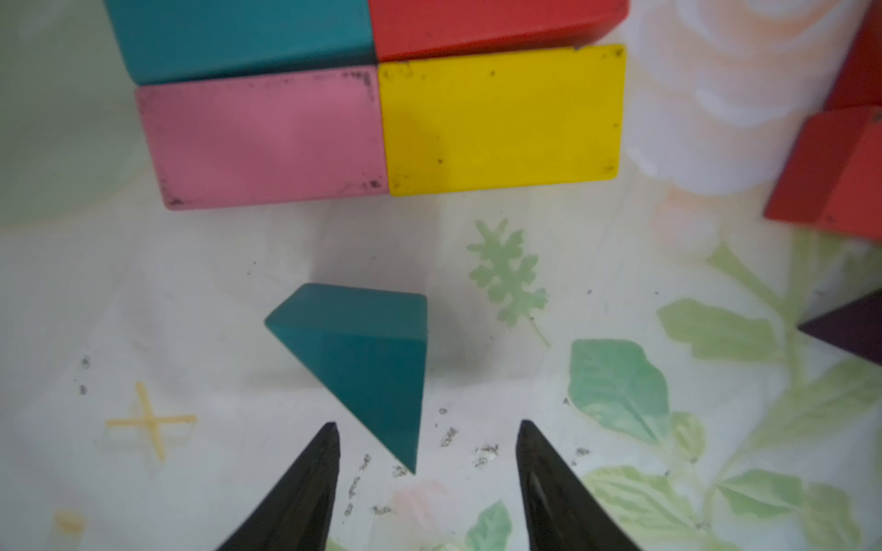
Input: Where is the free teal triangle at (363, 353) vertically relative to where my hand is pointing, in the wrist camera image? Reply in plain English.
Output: That's 3.3 centimetres up, gripper frame.
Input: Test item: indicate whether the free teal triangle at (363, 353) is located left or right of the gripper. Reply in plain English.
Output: Hmm, left.
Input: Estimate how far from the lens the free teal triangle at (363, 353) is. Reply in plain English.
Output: It's roughly 8.1 centimetres from the lens.
